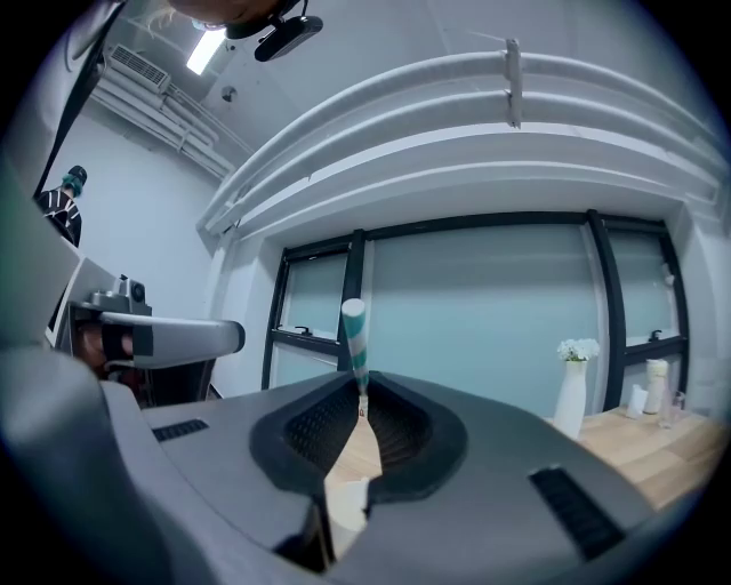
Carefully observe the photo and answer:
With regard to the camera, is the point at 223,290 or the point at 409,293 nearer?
the point at 409,293

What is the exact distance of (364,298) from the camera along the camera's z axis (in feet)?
3.864

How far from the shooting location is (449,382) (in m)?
0.828

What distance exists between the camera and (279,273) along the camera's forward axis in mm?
1580

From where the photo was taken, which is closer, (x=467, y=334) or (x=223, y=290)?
(x=467, y=334)

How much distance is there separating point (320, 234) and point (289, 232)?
271 mm

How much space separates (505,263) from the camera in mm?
838

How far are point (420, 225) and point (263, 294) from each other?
1439mm

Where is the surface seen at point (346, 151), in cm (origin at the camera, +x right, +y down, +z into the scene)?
(-12.3, -75.5, 79.1)

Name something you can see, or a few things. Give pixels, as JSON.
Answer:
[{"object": "teal-and-white striped straw", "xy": [356, 336]}]

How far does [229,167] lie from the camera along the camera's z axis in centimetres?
147.6

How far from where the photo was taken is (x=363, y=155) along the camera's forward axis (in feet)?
2.973

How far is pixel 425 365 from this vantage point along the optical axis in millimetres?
910

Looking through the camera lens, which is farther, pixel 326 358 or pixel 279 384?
pixel 279 384

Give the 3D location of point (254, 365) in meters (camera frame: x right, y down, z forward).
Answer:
(-1.021, 0.678, 1.288)

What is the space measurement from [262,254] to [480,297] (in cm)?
174.6

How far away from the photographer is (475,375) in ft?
2.550

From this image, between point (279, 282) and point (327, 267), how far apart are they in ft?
1.824
